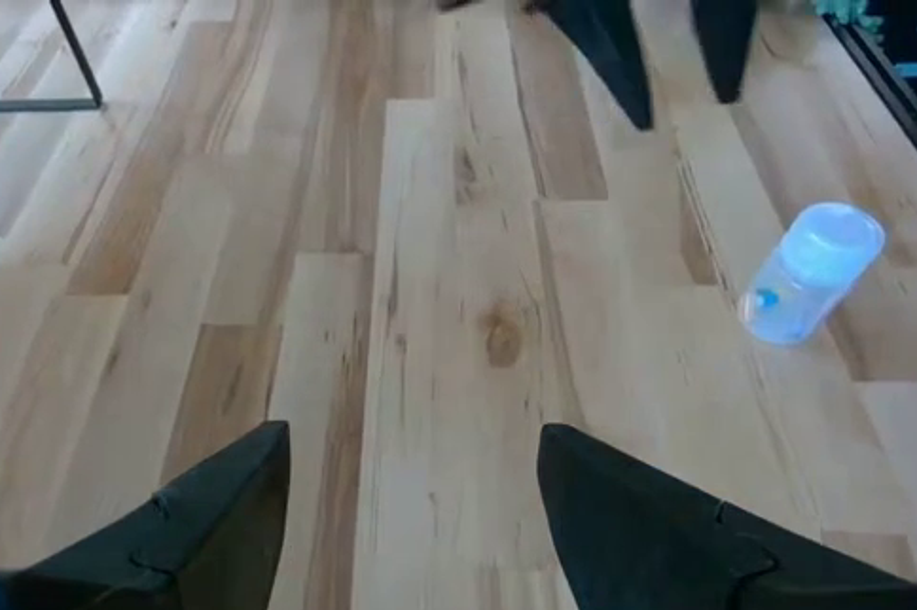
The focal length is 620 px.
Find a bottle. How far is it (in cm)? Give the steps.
Pixel: (830, 245)
Edge pixels: (758, 338), (858, 209)
Span in pixels = √((858 - 758)² + (338 - 209)²) = 163 px
True span ≈ 6.6 cm
Distance from the camera = focal length · true span / span in pixels = 620 · 6.6 / 163 = 25.1 cm
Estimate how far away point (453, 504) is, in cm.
24.9
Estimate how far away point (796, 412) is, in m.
0.263
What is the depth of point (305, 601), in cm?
23.1
